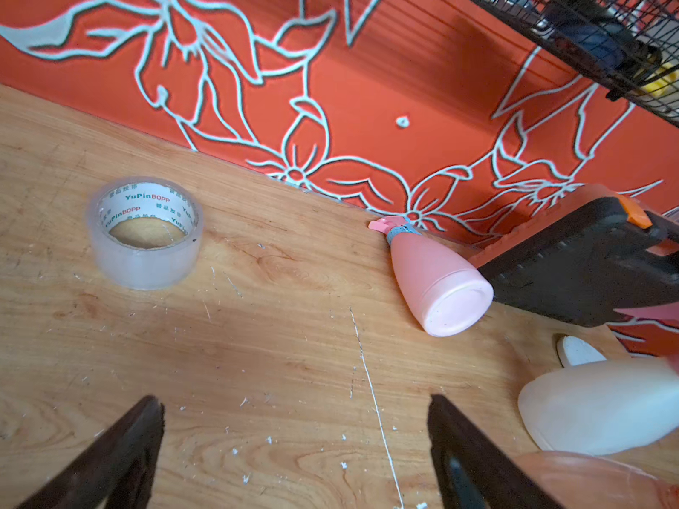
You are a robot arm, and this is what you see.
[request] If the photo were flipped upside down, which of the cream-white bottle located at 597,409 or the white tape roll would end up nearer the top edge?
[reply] the cream-white bottle
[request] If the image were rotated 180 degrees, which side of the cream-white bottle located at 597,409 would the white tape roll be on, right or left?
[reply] right
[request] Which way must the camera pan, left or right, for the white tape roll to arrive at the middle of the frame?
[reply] left
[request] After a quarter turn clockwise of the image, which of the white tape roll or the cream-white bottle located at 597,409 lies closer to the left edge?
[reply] the cream-white bottle
